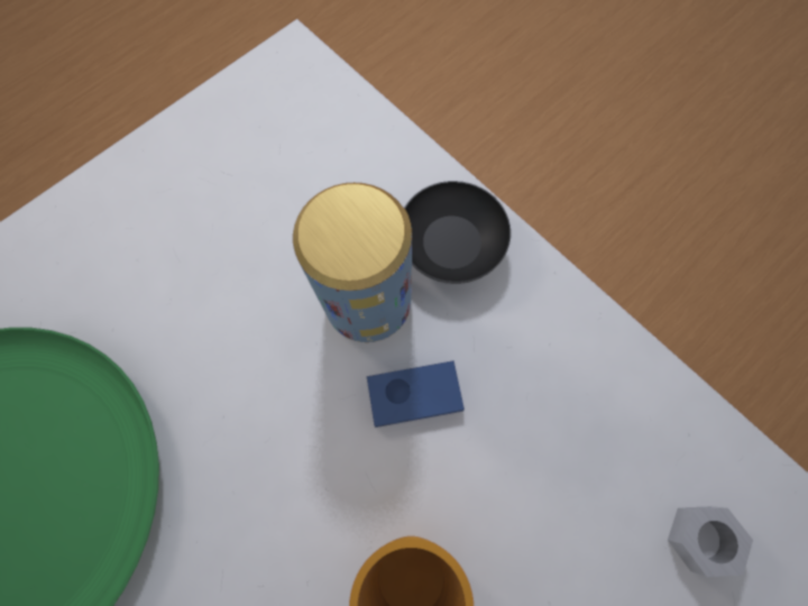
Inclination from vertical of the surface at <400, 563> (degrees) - 90 degrees
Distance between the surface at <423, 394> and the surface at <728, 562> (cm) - 21 centimeters
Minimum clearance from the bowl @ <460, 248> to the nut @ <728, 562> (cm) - 20 centimeters
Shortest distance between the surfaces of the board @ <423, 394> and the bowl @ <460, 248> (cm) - 6 centimeters
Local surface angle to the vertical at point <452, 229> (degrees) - 90 degrees
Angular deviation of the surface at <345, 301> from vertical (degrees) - 0 degrees
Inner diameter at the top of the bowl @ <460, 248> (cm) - 8 centimeters
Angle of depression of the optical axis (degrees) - 71 degrees
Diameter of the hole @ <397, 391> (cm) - 2 centimeters
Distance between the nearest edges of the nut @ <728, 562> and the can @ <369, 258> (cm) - 23 centimeters
